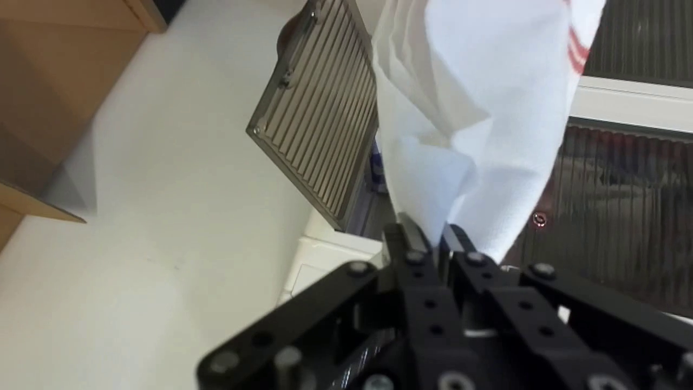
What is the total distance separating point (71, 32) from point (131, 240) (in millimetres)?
546

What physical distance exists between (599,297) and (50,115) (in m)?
1.143

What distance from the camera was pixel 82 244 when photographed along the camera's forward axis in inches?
33.44

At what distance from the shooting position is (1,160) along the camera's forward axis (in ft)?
2.797

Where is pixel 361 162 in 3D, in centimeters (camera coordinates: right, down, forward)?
(1.6, -4.3, 50.2)

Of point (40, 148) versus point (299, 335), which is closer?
point (299, 335)

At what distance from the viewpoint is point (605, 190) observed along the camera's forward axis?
491mm

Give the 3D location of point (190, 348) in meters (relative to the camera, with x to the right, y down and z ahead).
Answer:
(-0.289, 0.278, 0.728)

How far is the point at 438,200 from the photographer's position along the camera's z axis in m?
0.151

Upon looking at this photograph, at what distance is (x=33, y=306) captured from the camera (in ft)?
2.620

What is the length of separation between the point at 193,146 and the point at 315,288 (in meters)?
0.907

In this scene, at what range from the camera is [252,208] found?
0.842 metres

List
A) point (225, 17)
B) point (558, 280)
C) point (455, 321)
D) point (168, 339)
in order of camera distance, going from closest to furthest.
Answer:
point (455, 321) < point (558, 280) < point (168, 339) < point (225, 17)

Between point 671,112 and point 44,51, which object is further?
point 44,51

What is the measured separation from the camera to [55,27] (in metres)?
0.932

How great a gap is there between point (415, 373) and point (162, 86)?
111.7 centimetres

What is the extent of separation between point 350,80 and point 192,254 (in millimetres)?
545

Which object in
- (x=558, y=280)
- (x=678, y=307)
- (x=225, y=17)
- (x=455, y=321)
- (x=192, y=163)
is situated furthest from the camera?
(x=225, y=17)

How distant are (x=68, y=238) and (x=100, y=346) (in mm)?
262

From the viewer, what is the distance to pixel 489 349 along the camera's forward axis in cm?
9.2

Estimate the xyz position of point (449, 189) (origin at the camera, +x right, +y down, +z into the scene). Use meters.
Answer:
(0.038, -0.003, 0.151)

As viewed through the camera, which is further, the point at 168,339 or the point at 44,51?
the point at 44,51

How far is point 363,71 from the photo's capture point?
46.5 cm
